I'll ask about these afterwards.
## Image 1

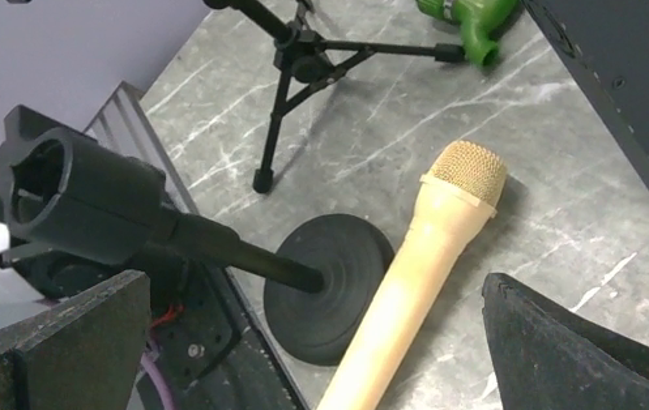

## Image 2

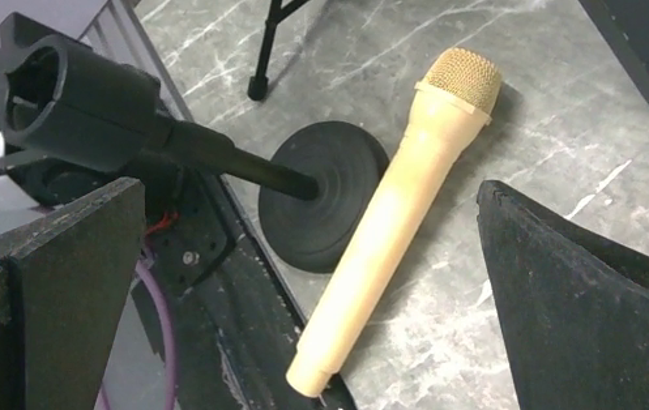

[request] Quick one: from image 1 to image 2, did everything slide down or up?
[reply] Up.
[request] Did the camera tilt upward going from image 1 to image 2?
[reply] No.
